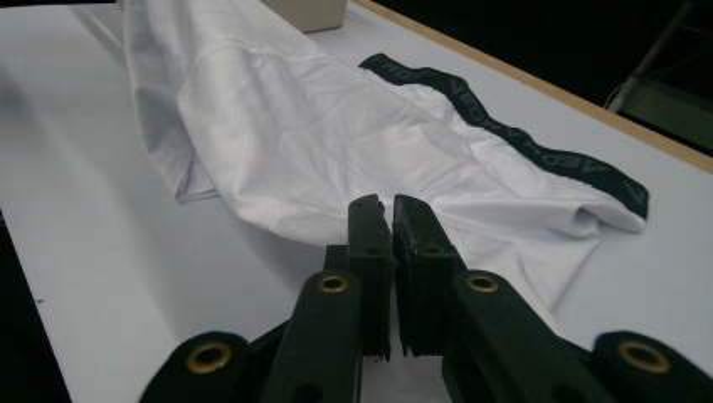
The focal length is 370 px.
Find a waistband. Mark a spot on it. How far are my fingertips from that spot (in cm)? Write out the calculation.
Where the fingertips would meet: at (384, 222), depth ≈ 11.2 cm
Waistband: at (520, 140), depth ≈ 33.1 cm
Ahead = object depth - fingertip depth = 33.1 - 11.2 = 21.9 cm
Right of the fingertips ≈ 14.1 cm
Down from the fingertips ≈ -6.2 cm
Distance = √(ahead² + right² + down²) = √(21.9² + 14.1² + (-6.2)²) = 26.8 cm
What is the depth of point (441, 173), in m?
0.252
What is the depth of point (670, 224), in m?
0.292
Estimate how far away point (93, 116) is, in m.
0.282
